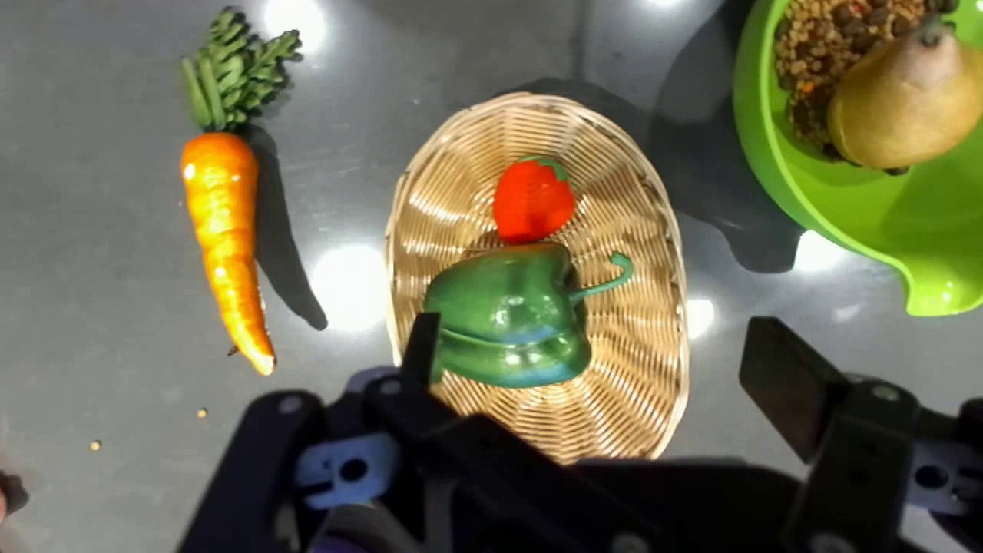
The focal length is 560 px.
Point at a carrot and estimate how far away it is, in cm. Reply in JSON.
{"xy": [223, 207], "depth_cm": 31.1}
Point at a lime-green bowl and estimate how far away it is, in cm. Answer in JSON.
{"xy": [859, 207], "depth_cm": 32.2}
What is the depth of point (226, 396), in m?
0.378
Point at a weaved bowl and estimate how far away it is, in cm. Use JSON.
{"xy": [629, 346], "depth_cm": 33.8}
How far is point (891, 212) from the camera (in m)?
0.318
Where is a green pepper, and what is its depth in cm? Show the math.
Position in the image: (508, 315)
Edge pixels: (525, 246), (534, 387)
Size in pixels = √((534 − 525)² + (387 − 246)²) = 141 px
Physical size ≈ 7.0 cm
Distance = focal length × physical size / size in pixels = 560 × 7.0 / 141 = 27.8 cm
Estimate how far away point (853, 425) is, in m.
0.098
